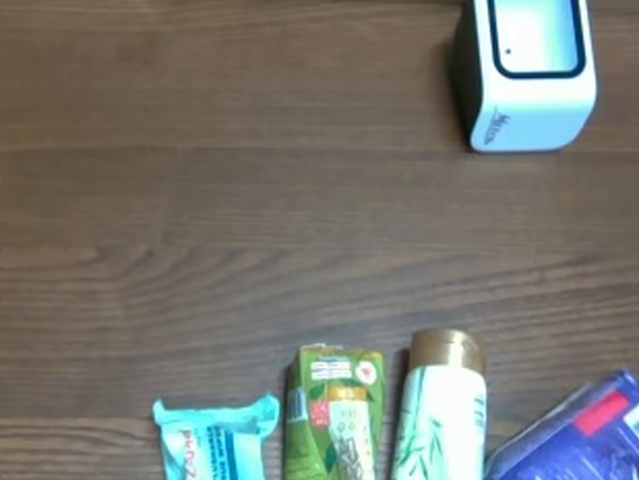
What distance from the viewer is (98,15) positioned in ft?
1.847

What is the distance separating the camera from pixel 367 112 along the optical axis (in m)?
0.551

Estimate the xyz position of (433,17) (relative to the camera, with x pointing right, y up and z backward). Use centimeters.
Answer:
(10.0, 19.7, -61.0)

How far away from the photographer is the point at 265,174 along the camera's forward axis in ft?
1.683

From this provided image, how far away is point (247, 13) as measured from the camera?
58.5cm

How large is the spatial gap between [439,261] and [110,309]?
236mm

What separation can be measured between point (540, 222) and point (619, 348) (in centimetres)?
10.7

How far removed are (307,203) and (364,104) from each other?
0.108 meters

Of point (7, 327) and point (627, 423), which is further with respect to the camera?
point (7, 327)

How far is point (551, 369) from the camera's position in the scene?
1.546 feet

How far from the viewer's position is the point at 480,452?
1.307ft

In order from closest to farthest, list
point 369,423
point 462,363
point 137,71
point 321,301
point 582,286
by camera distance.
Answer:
1. point 369,423
2. point 462,363
3. point 321,301
4. point 582,286
5. point 137,71

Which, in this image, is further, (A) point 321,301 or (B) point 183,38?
(B) point 183,38

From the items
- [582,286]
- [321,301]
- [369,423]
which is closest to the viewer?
[369,423]

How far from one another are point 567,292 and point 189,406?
0.282m

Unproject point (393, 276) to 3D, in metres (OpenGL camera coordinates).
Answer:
(0.052, -0.026, -0.488)

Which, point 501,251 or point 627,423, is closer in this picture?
point 627,423

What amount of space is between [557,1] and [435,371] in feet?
0.980

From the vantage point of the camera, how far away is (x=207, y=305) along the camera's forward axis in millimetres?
458

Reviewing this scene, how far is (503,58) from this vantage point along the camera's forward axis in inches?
19.94

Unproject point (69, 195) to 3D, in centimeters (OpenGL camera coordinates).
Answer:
(-18.4, 3.3, -48.2)

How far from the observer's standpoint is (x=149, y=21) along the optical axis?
56.8cm

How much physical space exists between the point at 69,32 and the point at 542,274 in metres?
0.425
